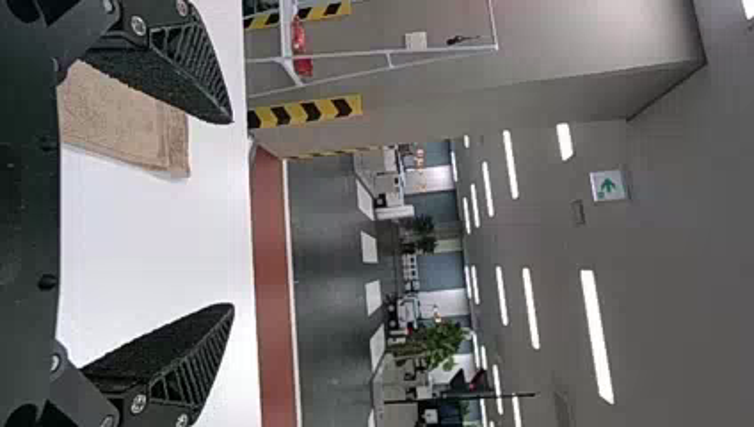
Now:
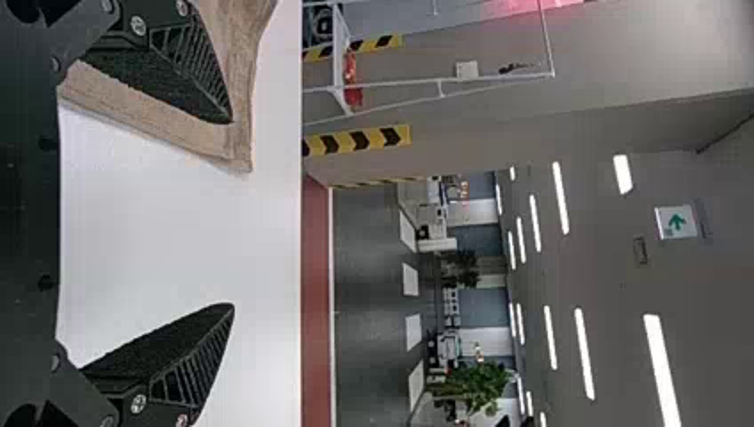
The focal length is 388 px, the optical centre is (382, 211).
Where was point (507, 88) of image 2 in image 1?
[455, 60]
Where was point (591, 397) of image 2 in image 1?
[536, 347]
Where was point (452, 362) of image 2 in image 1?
[412, 323]
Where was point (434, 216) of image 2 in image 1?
[391, 184]
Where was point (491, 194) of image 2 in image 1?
[447, 161]
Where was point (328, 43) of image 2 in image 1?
[274, 10]
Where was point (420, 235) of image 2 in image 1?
[378, 204]
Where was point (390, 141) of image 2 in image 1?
[342, 112]
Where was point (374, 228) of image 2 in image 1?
[331, 198]
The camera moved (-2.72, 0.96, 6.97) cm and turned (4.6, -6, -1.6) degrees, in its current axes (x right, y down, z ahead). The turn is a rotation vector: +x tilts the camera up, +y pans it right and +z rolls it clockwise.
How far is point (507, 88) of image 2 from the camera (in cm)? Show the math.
Same point in image 1: (455, 60)
Lens distortion: small
Corrected for the turn = (455, 60) rotated by (-4.6, 6, 1.6) degrees = (499, 94)
Disparity in x = 499 - 507 = -8 px, too small to triangulate
Depth ≈ 216.6 cm
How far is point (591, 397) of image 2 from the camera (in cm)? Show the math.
Same point in image 1: (536, 347)
Lens distortion: small
Corrected for the turn = (536, 347) rotated by (-4.6, 6, 1.6) degrees = (587, 396)
Disparity in x = 587 - 591 = -4 px, too small to triangulate
Depth ≈ 547.9 cm
